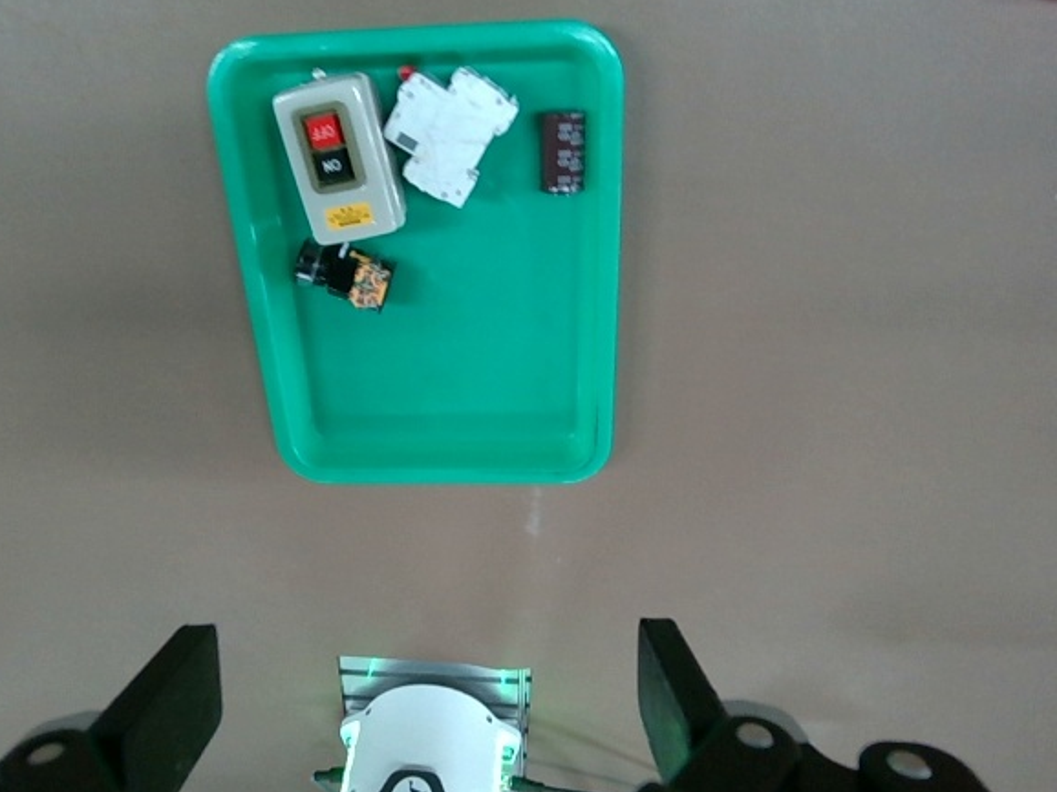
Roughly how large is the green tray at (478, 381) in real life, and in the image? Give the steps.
Real span ≈ 33.0 cm
Opposite edges: (416, 28), (416, 481)
Span in the image = 481 − 28 = 453 px
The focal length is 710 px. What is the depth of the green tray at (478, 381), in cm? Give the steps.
Depth = focal length × real span ÷ span in the image = 710 × 33.0 ÷ 453 = 51.7 cm
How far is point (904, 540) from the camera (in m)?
0.60
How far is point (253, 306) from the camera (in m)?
0.51
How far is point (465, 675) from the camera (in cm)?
70.9
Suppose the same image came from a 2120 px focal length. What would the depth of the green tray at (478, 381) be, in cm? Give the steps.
Depth = focal length × real span ÷ span in the image = 2120 × 33.0 ÷ 453 = 154.4 cm
